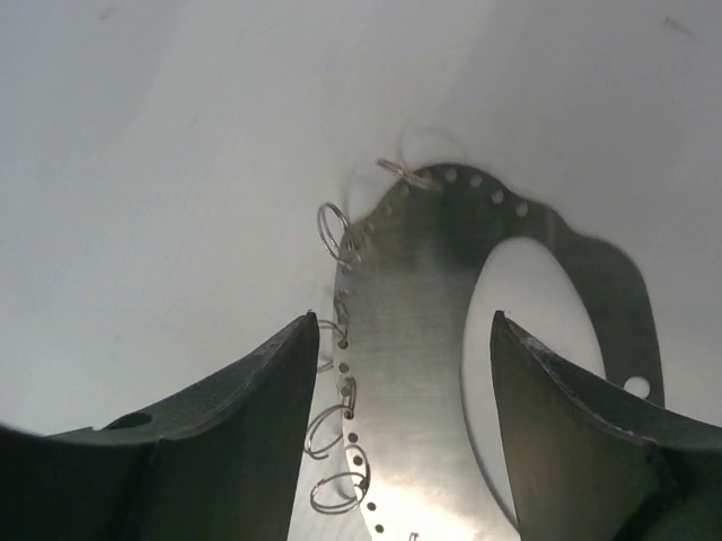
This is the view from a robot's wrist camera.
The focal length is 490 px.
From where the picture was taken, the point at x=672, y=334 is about 16 centimetres away.
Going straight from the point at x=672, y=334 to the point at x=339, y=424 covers 13 centimetres.
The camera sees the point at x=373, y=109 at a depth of 18 centimetres.
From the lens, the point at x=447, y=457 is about 18 centimetres away.
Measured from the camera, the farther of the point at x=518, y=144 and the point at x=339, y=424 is the point at x=339, y=424.
